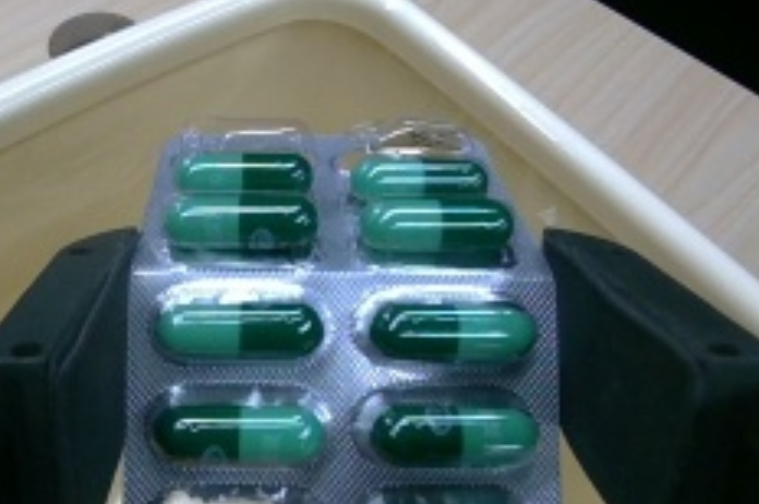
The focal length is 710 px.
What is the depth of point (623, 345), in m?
0.078
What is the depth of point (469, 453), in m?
0.081
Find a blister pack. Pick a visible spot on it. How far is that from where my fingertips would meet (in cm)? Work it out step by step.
Where the fingertips would meet: pixel (345, 279), depth: about 11.4 cm
Blister pack: pixel (345, 371), depth: about 8.5 cm
Ahead = object depth - fingertip depth = 8.5 - 11.4 = -2.9 cm
Right of the fingertips: about -0.2 cm
Down from the fingertips: about 0.9 cm
Straight-line distance = sqrt(ahead^2 + right^2 + down^2) = sqrt((-2.9)^2 + (-0.2)^2 + 0.9^2) = 3.0 cm
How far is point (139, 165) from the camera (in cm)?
17.6
